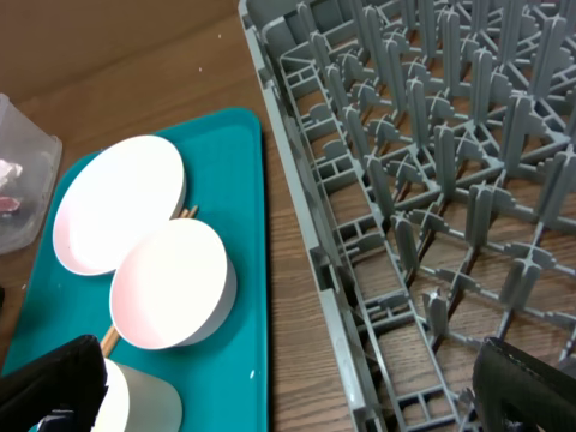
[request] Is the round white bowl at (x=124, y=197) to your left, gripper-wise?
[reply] yes
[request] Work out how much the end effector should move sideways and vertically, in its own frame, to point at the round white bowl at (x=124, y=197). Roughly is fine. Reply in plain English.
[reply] The gripper should go 205 mm to the left and 110 mm down.
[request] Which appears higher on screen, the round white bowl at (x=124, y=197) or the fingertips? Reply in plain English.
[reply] In the picture, the round white bowl at (x=124, y=197) appears higher than the fingertips.
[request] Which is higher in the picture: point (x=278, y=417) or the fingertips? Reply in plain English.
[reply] In the picture, the fingertips appear higher than point (x=278, y=417).
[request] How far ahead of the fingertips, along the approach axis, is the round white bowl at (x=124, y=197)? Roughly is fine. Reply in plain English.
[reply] Something like 374 mm.
